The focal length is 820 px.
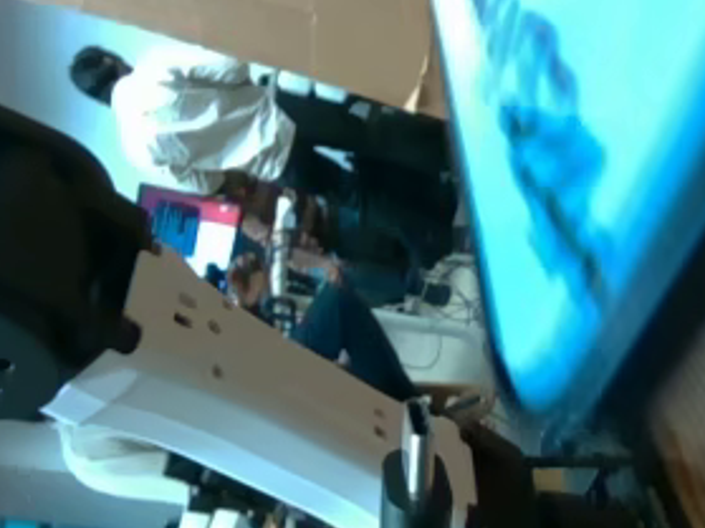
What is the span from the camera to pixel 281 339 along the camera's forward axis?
371 millimetres

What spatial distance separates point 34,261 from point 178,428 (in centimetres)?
8.9

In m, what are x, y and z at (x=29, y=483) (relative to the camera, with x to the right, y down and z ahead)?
(-1.865, 1.286, 4.881)

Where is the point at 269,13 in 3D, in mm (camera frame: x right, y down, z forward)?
(-83, -258, 879)

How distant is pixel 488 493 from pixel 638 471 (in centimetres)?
11.7

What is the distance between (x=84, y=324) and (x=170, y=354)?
0.122 ft

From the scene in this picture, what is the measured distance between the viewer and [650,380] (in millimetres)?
529

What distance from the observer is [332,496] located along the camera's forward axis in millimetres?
371

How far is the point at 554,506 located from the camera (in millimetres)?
459

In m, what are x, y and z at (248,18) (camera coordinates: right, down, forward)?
(-0.104, -0.253, 0.883)

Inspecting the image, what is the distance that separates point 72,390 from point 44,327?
34mm

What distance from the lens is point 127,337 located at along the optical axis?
306mm

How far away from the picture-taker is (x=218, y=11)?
0.882 meters

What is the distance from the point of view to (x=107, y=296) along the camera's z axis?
0.313m

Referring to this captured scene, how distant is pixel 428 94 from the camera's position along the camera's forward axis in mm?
914

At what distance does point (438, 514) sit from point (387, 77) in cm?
85.5

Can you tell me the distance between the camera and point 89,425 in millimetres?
319

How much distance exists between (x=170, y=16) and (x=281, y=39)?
11.5 centimetres
